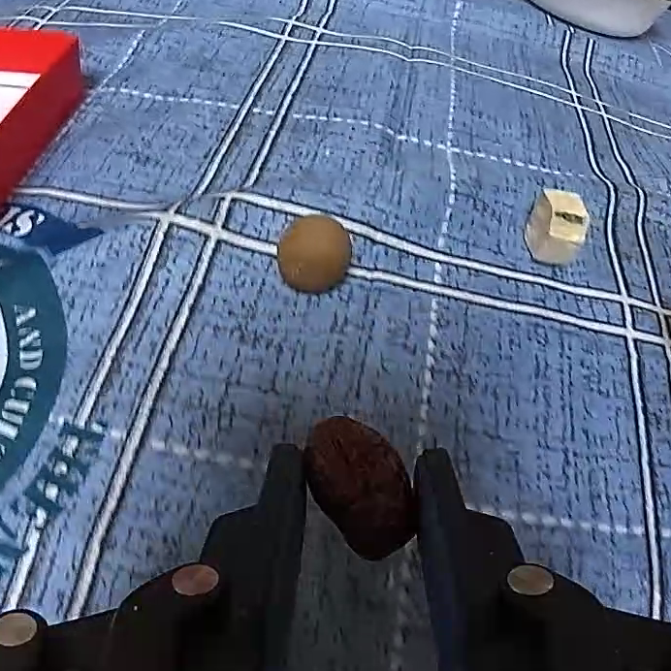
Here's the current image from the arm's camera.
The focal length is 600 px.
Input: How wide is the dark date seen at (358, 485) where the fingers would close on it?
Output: Around 19 mm
